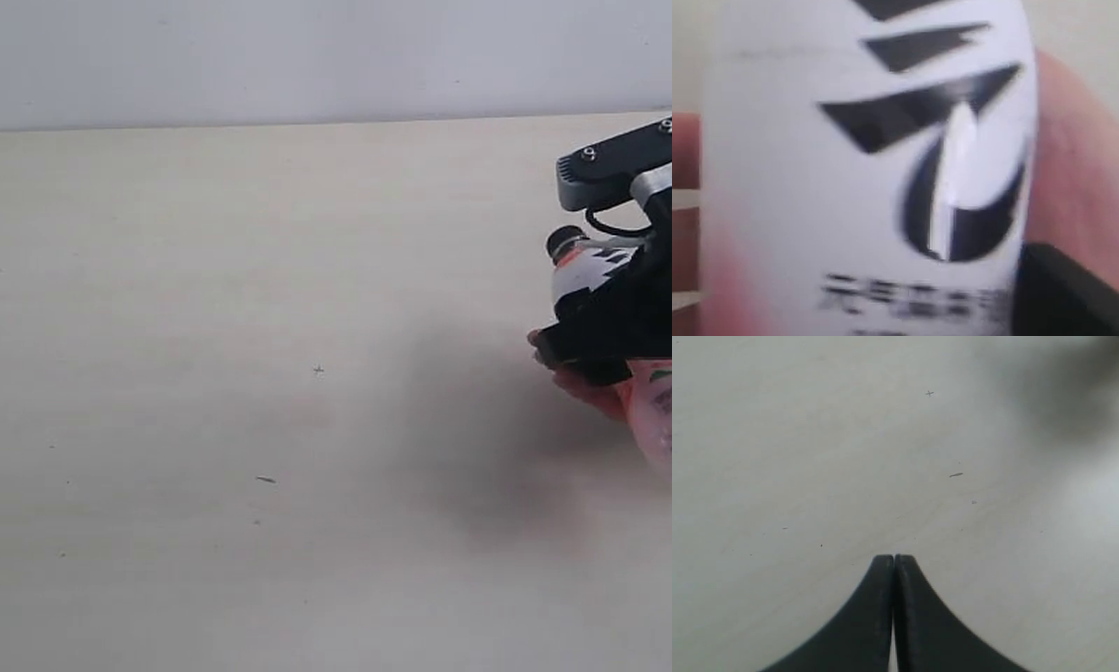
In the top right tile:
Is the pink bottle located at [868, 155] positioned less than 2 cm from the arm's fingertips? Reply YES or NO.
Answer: NO
